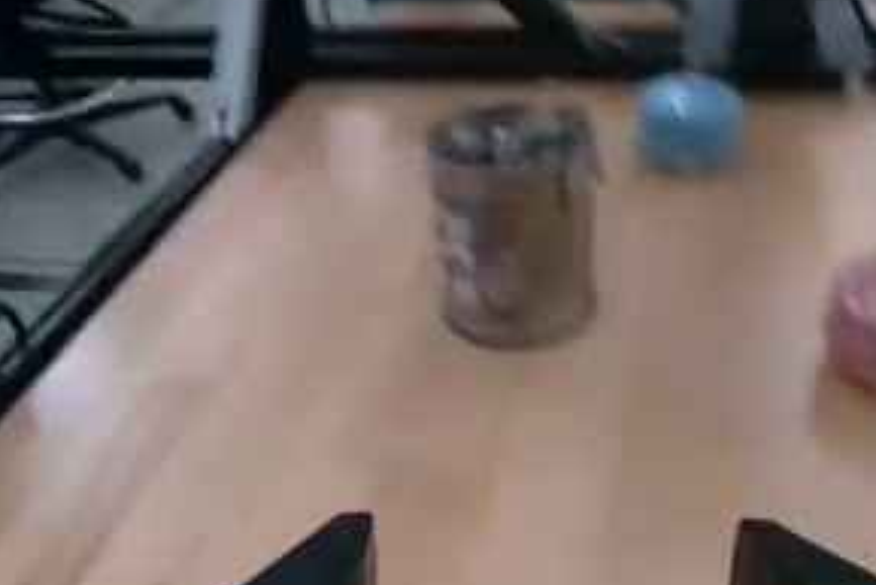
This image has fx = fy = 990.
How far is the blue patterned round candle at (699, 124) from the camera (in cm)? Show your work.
Real size ≈ 6.2 cm
Opposite edges: (638, 124), (744, 124)
Size in pixels = 744 - 638 = 106 px
Distance = focal length × real size / size in pixels = 990 × 6.2 / 106 = 57.9 cm
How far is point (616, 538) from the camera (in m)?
0.37
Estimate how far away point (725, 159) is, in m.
0.59
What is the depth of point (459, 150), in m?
0.43
